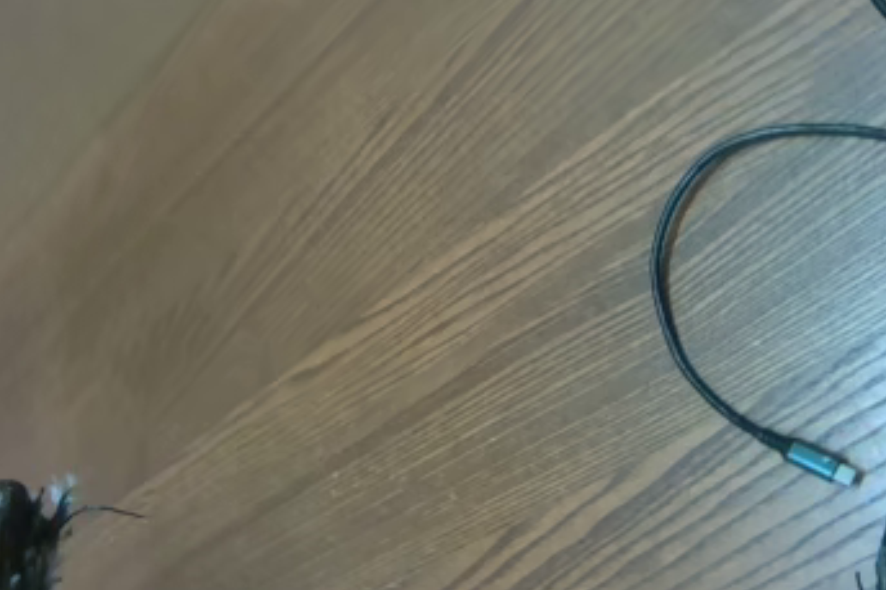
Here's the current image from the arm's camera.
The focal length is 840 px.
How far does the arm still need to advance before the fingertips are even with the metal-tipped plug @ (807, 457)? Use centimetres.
The metal-tipped plug @ (807, 457): 21.2 centimetres.
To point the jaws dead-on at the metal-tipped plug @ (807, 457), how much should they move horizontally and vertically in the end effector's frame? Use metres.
You'd move 0.140 metres to the right and 0.169 metres down.
